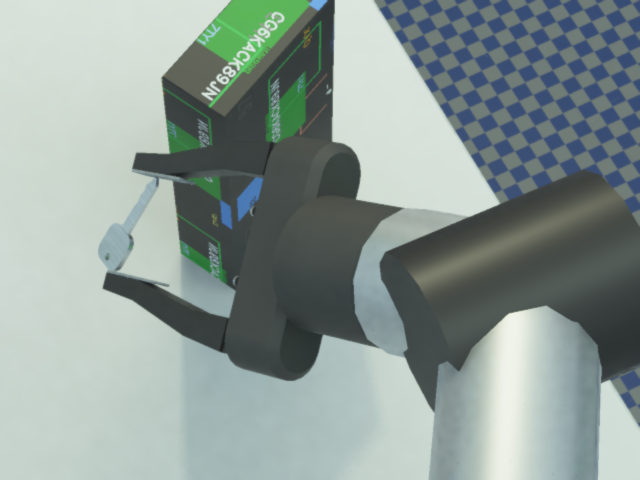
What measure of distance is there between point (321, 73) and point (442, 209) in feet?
0.499

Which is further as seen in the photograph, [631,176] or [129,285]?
[631,176]

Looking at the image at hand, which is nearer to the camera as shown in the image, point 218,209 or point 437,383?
point 437,383

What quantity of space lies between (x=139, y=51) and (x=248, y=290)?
35.1cm

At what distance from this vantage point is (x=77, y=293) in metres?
1.293

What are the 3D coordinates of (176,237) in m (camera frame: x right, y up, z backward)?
(-0.083, 0.001, -1.310)

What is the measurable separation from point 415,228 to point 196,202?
27.9 cm

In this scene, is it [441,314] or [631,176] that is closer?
[441,314]

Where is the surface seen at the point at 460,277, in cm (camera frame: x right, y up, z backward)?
(5.6, -1.5, -91.1)

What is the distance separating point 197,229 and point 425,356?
0.335 m

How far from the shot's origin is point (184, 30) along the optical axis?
1.374m

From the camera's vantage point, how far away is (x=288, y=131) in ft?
3.978

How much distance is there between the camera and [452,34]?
2.158 metres

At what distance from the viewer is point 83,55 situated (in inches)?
53.76

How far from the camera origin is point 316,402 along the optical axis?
1263mm

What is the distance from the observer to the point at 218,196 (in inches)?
47.30

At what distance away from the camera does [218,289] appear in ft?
4.249
